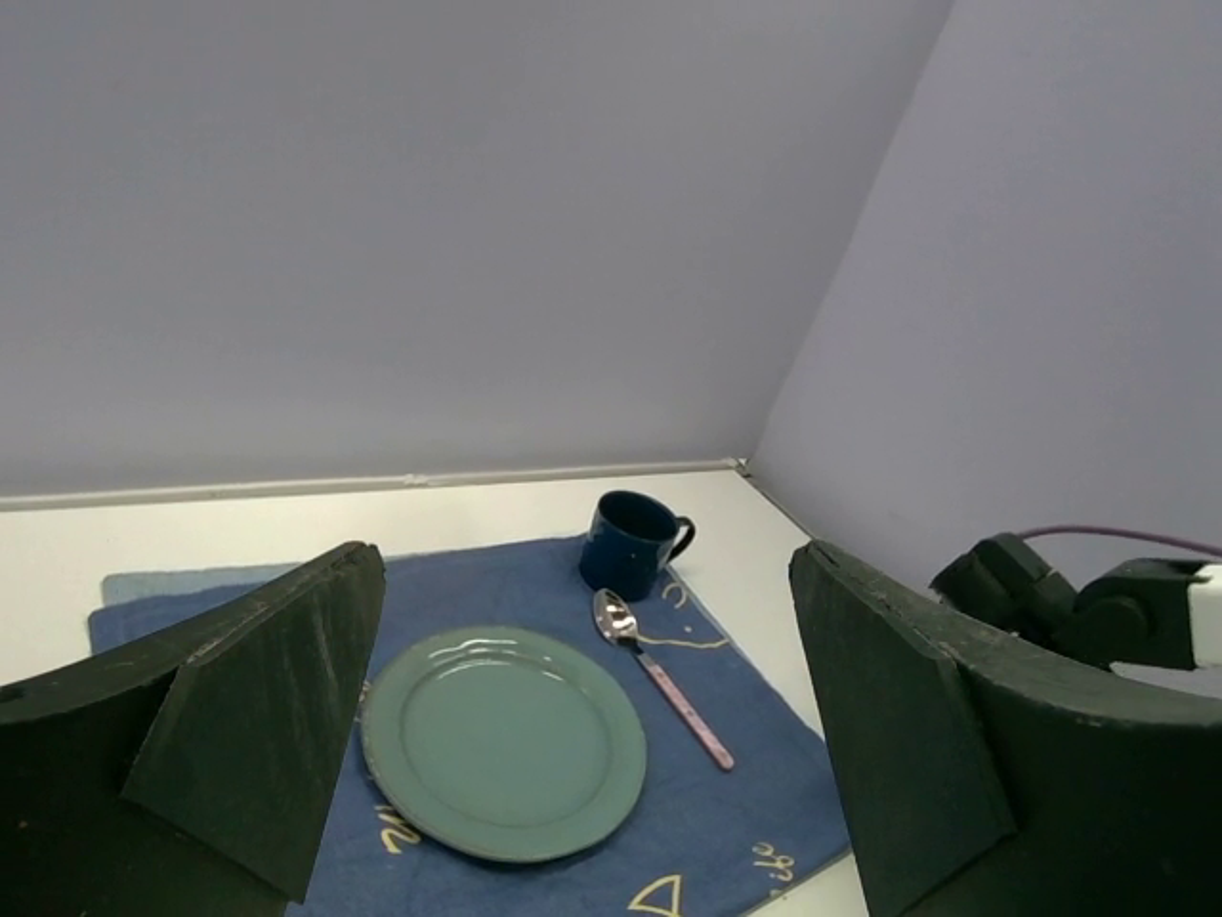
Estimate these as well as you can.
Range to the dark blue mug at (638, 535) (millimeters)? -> 808 mm.
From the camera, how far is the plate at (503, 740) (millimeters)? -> 570 mm.
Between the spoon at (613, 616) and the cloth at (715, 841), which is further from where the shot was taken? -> The spoon.
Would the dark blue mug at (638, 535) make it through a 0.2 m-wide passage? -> Yes.
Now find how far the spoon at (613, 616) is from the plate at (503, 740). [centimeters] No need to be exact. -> 19 cm.
